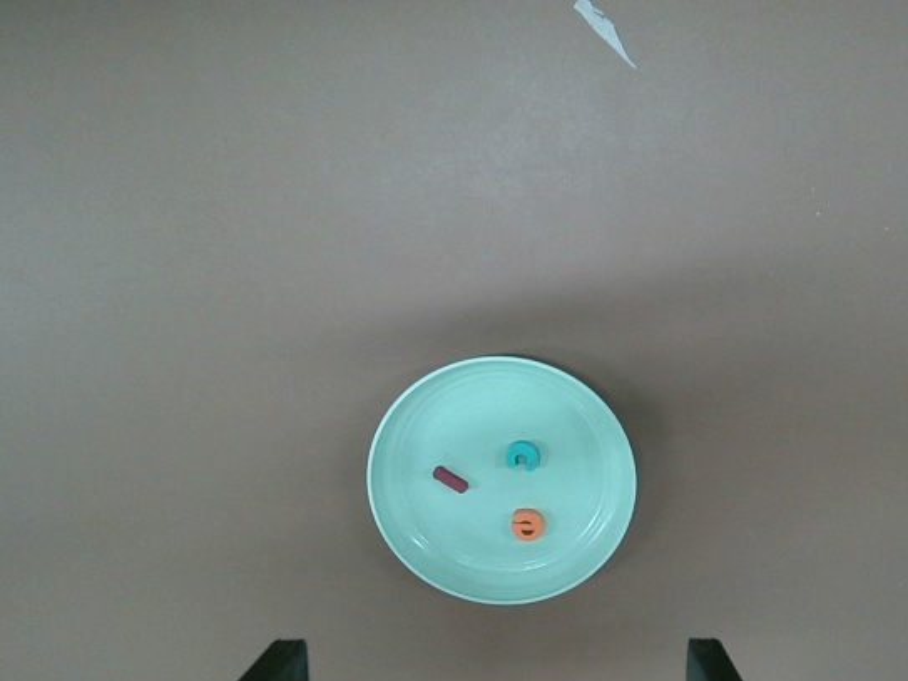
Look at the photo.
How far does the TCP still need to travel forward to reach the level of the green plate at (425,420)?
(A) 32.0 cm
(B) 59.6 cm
A
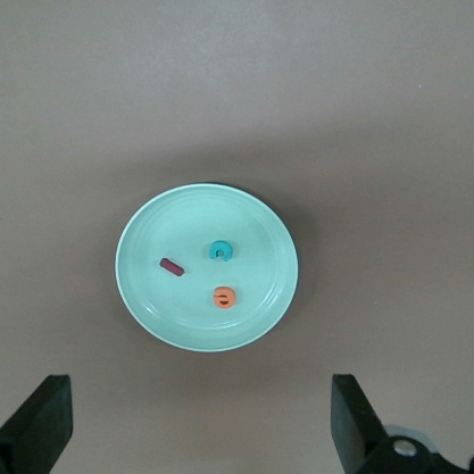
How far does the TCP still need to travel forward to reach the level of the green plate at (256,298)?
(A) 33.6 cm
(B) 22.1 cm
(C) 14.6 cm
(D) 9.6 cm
A
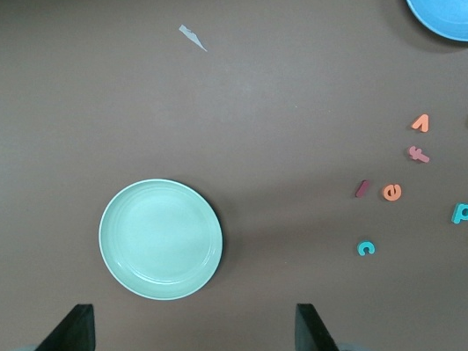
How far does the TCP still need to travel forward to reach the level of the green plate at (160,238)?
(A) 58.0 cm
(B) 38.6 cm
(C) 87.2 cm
B
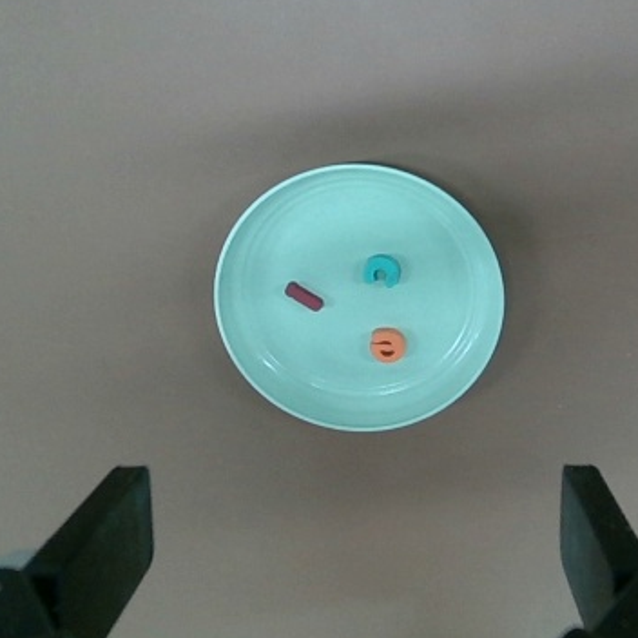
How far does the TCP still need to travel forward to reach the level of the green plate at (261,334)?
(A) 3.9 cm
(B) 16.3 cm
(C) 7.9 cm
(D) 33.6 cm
D
